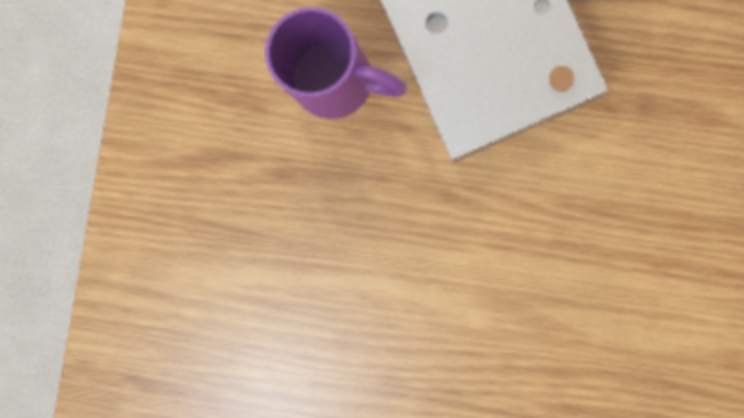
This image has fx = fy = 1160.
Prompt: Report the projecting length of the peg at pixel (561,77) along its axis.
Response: around 0.8 cm

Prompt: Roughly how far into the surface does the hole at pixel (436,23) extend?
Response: around 1.7 cm

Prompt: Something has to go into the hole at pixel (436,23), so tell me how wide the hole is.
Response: around 1.9 cm

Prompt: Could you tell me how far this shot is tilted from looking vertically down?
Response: around 8°

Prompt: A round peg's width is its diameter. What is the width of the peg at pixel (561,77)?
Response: around 2.0 cm

